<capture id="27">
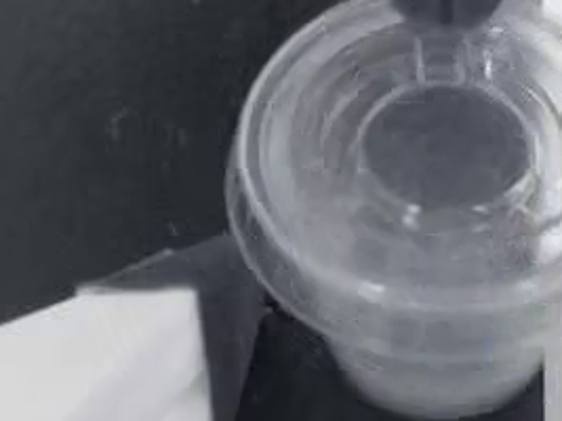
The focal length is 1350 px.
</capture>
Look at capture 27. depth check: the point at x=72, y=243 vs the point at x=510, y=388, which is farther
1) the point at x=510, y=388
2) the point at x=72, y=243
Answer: 2
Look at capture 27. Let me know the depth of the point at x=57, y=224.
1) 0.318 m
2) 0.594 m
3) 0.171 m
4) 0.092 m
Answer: 3
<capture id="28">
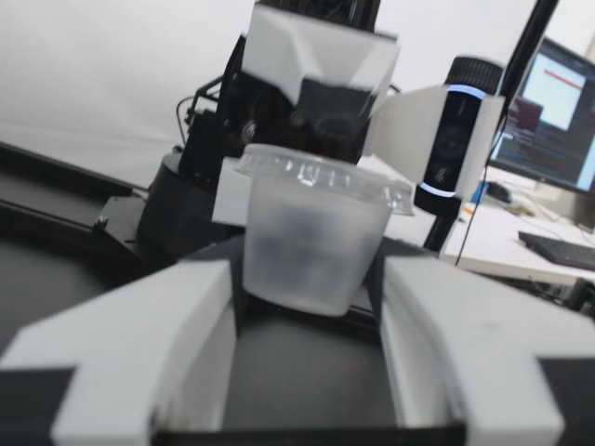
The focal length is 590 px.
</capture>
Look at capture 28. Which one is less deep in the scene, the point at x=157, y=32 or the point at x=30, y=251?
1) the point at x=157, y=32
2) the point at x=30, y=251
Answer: 2
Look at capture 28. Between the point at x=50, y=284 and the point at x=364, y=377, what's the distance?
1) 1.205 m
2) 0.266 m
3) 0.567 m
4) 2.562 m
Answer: 2
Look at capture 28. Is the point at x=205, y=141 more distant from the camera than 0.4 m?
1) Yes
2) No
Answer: 1
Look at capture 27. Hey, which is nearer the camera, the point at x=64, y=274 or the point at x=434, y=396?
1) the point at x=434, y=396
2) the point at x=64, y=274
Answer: 1
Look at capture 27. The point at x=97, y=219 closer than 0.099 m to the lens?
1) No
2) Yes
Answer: 1
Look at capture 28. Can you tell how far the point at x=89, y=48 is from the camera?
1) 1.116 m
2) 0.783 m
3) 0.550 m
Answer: 2
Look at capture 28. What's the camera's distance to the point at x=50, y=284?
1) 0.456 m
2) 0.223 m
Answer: 1
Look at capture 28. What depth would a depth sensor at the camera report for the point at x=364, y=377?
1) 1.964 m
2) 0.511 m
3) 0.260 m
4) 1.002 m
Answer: 2
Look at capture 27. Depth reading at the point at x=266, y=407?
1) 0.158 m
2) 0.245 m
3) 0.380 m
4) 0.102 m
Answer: 1
